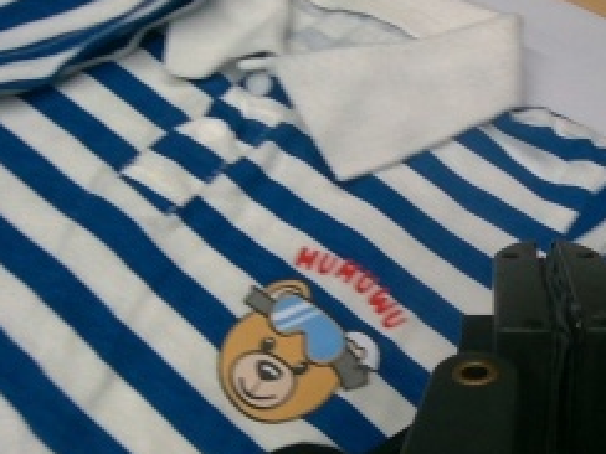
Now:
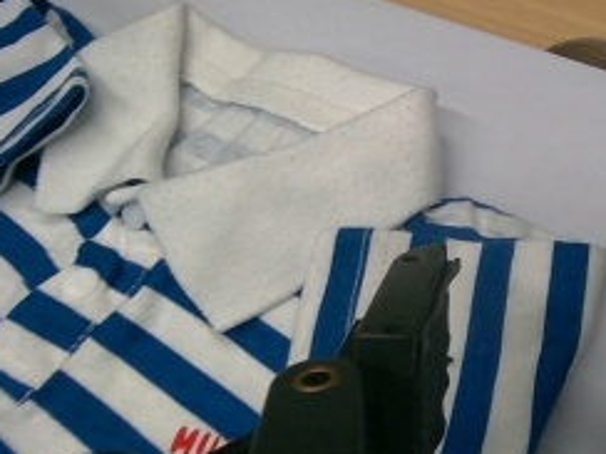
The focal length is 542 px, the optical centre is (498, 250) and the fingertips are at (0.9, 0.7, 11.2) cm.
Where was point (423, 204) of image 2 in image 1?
[511, 105]
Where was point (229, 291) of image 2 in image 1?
[352, 148]
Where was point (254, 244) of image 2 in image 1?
[376, 113]
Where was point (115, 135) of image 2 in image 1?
[235, 21]
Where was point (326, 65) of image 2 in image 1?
out of view
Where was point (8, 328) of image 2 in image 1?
[152, 157]
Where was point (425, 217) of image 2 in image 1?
[512, 116]
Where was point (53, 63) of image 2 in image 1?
out of view
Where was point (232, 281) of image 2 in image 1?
[355, 140]
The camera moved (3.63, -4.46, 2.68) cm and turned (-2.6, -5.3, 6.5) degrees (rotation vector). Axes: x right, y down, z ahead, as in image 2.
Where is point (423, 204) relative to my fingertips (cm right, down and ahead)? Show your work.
Same point in image 1: (511, 105)
Lens distortion: small
With the camera's turn undone = (511, 105) rotated by (2.6, 5.3, -6.5) degrees = (544, 74)
Parallax in y = 74 - 204 = -130 px
Pixels from centre = 74 - 250 = -176 px
Depth = (focal length · move down - pixels from centre · move ahead) / parallax = (542 · (-4.46) - (-176) · 2.68) / (-130) = (-2417.32 - (-471.68)) / (-130) = -1945.64 / (-130) = 15.0 cm
Right of the camera = (x - centre x) · depth / focal length = (423 - 498) · 15.0 / 542 = -2.1 cm
Down from the camera = (y - centre y) · depth / focal length = (204 - 250) · 15.0 / 542 = -1.3 cm
From the fingertips = (right, down, depth) - fingertips = (-2.1, -1.3, 15.0) - (0.9, 0.7, 11.2) = (-3.0, -2.0, 3.8) cm
Would closing now pinch that exact spot? no
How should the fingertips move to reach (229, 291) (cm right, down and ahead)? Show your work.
Same point in image 1: (352, 148)
Lens distortion: small
With the camera's turn undone = (352, 148) rotated by (2.6, 5.3, -6.5) degrees = (392, 139)
Parallax in x = 392 - 229 = 163 px
Pixels from centre = 392 - 498 = -106 px
Depth = (focal length · move right - pixels from centre · move ahead) / parallax = (542 · 3.63 - (-106) · 2.68) / 163 = (1967.46 - (-284.08)) / 163 = 2251.54 / 163 = 13.8 cm
Right of the camera = (x - centre x) · depth / focal length = (229 - 498) · 13.8 / 542 = -6.8 cm
Down from the camera = (y - centre y) · depth / focal length = (291 - 250) · 13.8 / 542 = 1.0 cm
From the fingertips = (right, down, depth) - fingertips = (-6.8, 1.0, 13.8) - (0.9, 0.7, 11.2) = (-7.7, 0.3, 2.6) cm
Would closing now pinch that exact spot? no
